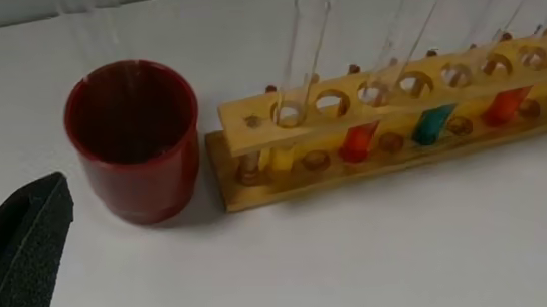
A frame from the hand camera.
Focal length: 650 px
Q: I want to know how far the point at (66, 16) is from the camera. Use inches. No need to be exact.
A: Around 22 in.
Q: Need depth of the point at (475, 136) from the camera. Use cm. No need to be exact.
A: Around 50 cm.
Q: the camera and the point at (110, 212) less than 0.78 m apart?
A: Yes.
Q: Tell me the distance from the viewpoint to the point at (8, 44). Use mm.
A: Looks like 542 mm.
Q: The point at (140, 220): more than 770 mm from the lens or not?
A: No.
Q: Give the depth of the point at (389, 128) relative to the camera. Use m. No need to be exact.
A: It's about 0.50 m away.
